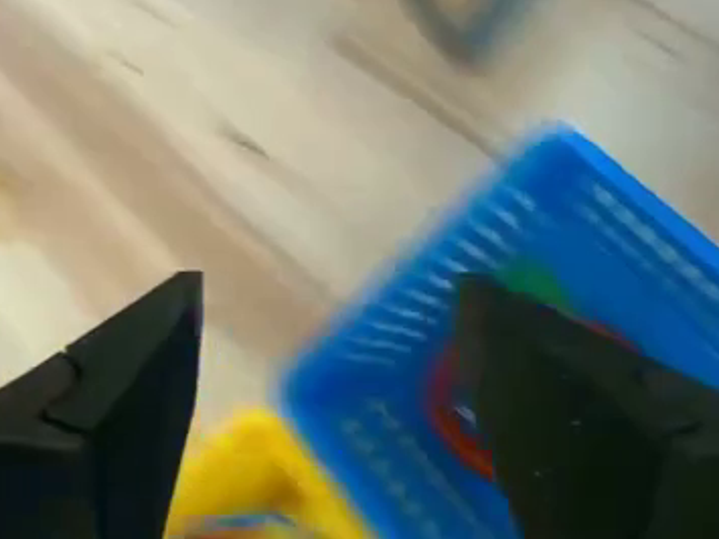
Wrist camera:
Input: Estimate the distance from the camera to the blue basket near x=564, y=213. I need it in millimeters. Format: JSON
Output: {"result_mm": 213}
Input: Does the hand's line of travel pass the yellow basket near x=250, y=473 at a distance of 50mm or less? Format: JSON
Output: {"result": false}
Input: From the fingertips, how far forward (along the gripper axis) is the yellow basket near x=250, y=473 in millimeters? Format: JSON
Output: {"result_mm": 72}
